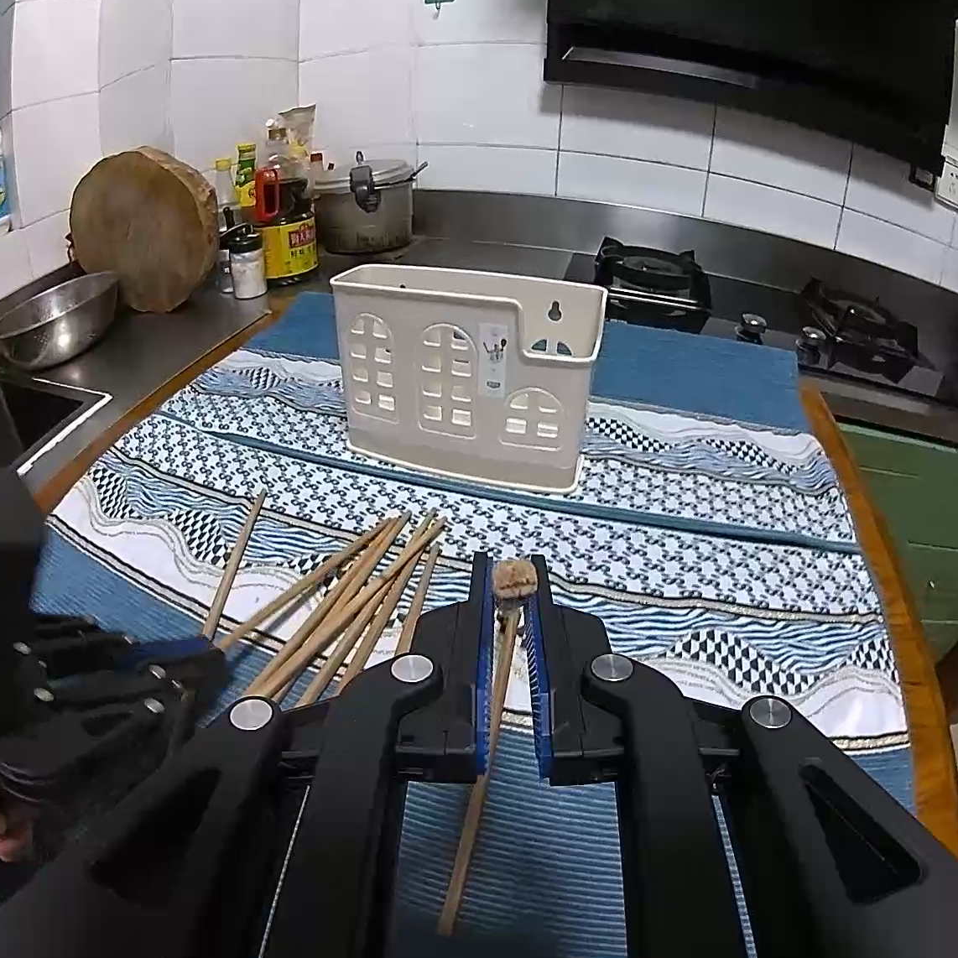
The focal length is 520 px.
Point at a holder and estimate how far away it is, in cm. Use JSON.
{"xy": [466, 373], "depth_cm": 34.6}
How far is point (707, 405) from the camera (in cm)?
50.1
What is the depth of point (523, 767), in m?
0.219
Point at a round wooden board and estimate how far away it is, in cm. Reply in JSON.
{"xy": [145, 228], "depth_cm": 66.1}
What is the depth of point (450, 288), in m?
0.379
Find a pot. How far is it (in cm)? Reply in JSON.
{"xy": [366, 205], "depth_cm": 80.7}
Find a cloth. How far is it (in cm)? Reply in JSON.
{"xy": [672, 541], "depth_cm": 34.6}
